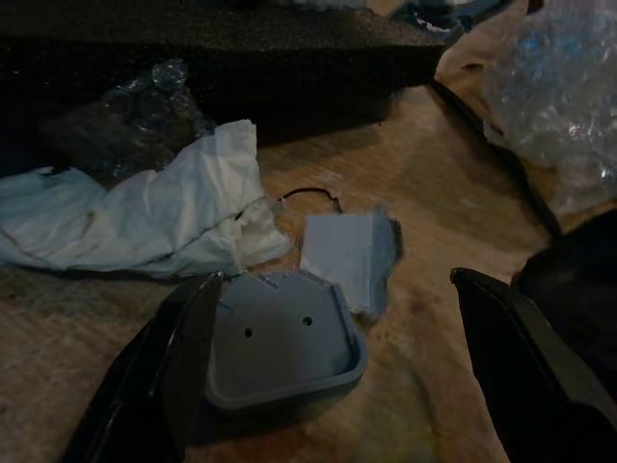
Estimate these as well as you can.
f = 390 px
The pale scrap seen at column 346, row 254 is how far from the camera?
Options: 5.0cm | 8.2cm | 13.6cm
13.6cm
What depth would a depth sensor at the camera report for the small grey plastic lid seen at column 280, row 339?
Options: 3.0cm | 5.6cm | 10.5cm
10.5cm
Please report the distance between the lens and the point at column 453, row 367.
Options: 24.1cm | 11.8cm
11.8cm
If you measured from the camera, would the point at column 277, row 219 or the point at column 230, row 327 be closer?
Options: the point at column 230, row 327 | the point at column 277, row 219
the point at column 230, row 327
From where this photo was taken, how far away is the point at column 411, row 345?
Options: 12.3cm | 7.0cm | 21.4cm
12.3cm
